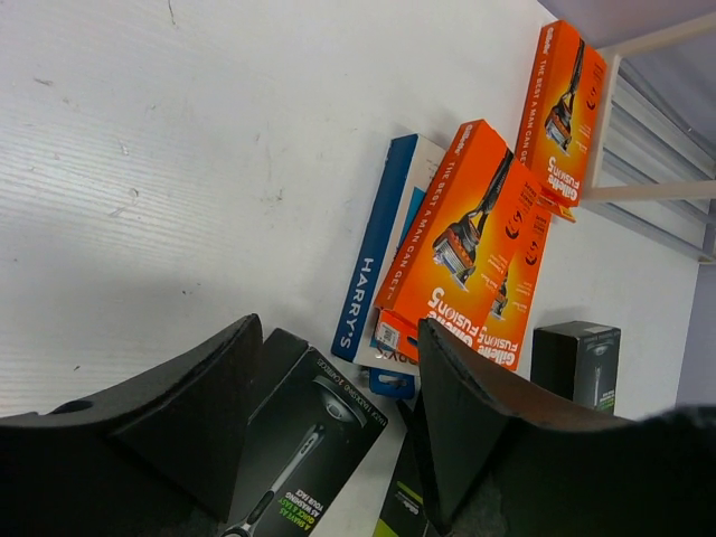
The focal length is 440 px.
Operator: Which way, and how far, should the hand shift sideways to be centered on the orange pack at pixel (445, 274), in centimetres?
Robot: 7.3 centimetres right
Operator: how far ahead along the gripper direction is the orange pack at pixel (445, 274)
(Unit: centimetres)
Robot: around 13.8 centimetres
